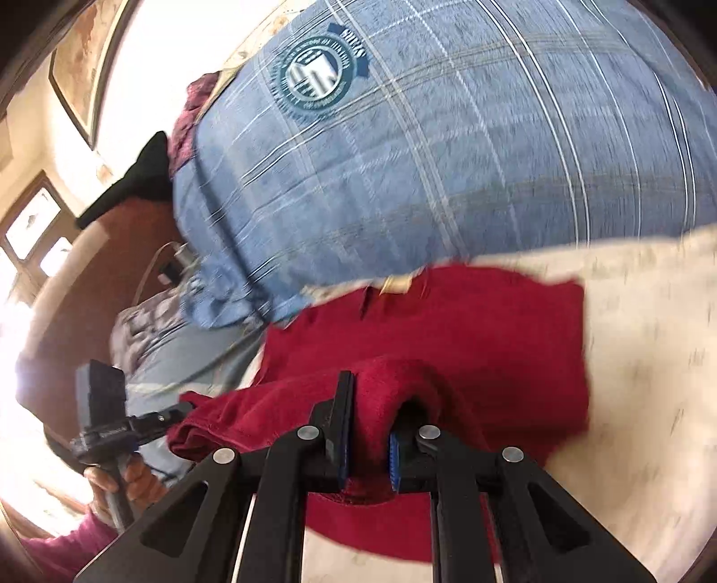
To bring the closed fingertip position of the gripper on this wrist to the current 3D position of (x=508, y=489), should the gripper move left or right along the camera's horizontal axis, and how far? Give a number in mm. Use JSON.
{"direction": "right", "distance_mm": 36}

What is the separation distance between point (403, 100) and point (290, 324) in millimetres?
345

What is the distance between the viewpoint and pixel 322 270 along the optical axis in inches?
16.32

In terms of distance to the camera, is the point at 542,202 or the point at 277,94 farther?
the point at 277,94

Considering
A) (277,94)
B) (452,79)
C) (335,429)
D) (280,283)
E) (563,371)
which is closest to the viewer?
(335,429)

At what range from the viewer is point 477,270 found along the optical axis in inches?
10.67

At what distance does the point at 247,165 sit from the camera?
381 mm

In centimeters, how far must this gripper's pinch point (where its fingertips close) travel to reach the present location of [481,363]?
10.7

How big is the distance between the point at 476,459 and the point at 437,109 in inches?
11.51

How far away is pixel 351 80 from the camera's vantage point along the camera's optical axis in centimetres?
24.0

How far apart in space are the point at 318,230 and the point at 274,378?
21.0 centimetres

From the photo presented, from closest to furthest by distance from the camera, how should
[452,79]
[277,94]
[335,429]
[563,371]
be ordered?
[335,429]
[563,371]
[452,79]
[277,94]

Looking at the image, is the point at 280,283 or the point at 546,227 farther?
the point at 280,283

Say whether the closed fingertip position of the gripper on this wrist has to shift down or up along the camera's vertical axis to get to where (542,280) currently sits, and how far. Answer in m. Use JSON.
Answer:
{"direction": "up", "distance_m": 0.063}

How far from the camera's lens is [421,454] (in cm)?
7.2

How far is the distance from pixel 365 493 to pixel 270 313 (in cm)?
50.6

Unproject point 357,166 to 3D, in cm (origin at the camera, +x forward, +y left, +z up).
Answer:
(30.1, 0.8, 16.9)

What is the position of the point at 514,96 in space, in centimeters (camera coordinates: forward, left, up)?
(17.3, -14.1, 19.8)

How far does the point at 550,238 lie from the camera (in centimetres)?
23.5

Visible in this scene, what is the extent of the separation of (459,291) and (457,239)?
6.4 centimetres

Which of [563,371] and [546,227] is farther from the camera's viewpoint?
[546,227]

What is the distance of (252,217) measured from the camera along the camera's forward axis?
43.6cm

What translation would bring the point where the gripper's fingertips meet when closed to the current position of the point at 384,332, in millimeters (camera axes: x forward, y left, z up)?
(153, -19, 10)

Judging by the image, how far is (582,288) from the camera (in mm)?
179

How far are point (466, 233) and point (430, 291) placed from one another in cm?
7.6

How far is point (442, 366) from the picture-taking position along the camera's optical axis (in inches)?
8.27

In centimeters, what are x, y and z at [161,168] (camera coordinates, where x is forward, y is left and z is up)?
(53.3, 55.9, 37.9)
